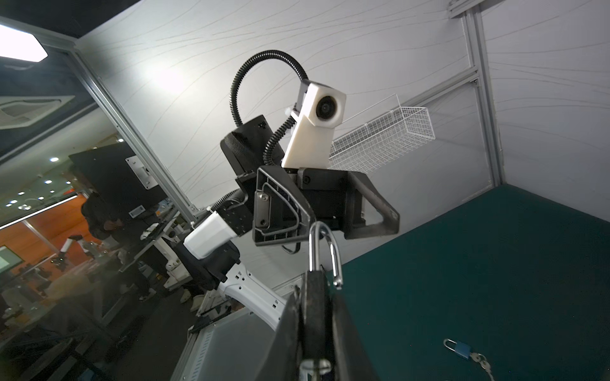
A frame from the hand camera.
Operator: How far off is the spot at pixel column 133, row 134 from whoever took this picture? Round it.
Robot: Maybe 0.63 m.
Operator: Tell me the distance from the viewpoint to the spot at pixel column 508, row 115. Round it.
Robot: It's 0.66 m away.
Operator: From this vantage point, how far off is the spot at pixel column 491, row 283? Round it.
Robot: 0.52 m from the camera.
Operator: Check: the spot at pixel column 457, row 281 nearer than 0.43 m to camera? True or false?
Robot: false
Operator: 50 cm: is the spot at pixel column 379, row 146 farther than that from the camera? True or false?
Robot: true
